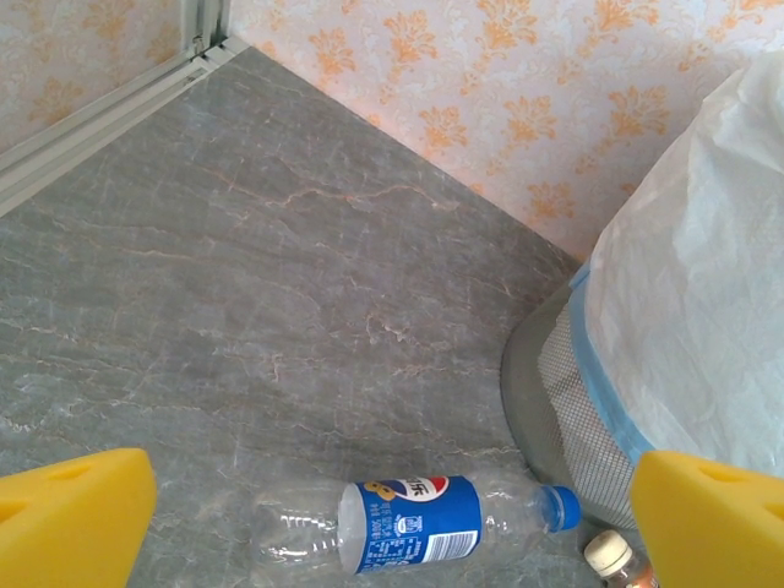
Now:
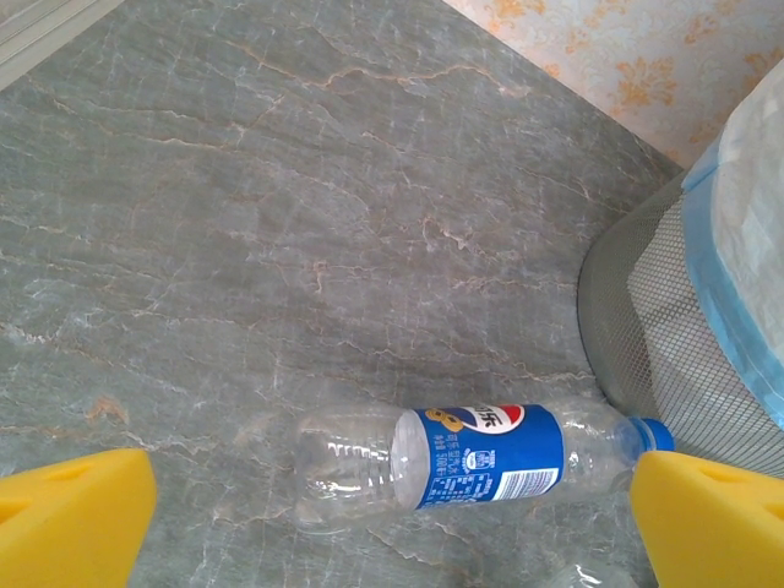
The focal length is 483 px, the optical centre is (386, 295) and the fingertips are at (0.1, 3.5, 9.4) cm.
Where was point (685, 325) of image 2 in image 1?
[575, 395]
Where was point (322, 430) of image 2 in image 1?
[276, 503]
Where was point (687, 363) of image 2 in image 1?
[583, 428]
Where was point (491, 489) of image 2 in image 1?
[420, 551]
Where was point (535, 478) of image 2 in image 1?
[458, 540]
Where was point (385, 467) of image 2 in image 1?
[329, 534]
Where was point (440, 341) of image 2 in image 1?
[381, 422]
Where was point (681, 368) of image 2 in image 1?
[580, 433]
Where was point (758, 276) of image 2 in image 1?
[613, 356]
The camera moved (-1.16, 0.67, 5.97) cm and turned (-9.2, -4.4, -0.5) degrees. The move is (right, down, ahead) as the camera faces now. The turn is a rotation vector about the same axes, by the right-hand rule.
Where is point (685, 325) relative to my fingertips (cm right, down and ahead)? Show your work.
Same point in image 1: (575, 395)
Lens distortion: small
Without the rotation = (575, 395) rotated by (9.2, 4.4, 0.5) degrees = (614, 320)
Disparity in x = 614 - 685 = -71 px
Pixels from centre = 614 - 386 = 228 px
Depth = (focal length × move right - pixels from centre × move ahead) / disparity = (483 × (-1.16) - 228 × 5.97) / (-71) = (-560.28 - 1361.16) / (-71) = -1921.44 / (-71) = 27.1 cm
Right of the camera ≈ 17.0 cm
Down from the camera ≈ 1.7 cm
Offset = (right, down, depth) - fingertips = (17.0, 1.7, 27.1) - (0.1, 3.5, 9.4) = (16.9, -1.8, 17.7) cm
Between the fingers? no
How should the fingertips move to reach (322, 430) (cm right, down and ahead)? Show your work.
Same point in image 1: (276, 503)
Lens distortion: small, but the parallax is too slight for a reliable depth
Depth by eye ≈ 26.5 cm
Right of the camera = (x - centre x) × depth / focal length = (322 - 386) × 26.5 / 483 = -3.5 cm
Down from the camera = (y - centre y) × depth / focal length = (430 - 295) × 26.5 / 483 = 7.4 cm
Offset = (right, down, depth) - fingertips = (-3.5, 7.4, 26.5) - (0.1, 3.5, 9.4) = (-3.6, 3.9, 17.1) cm
Between the fingers? no
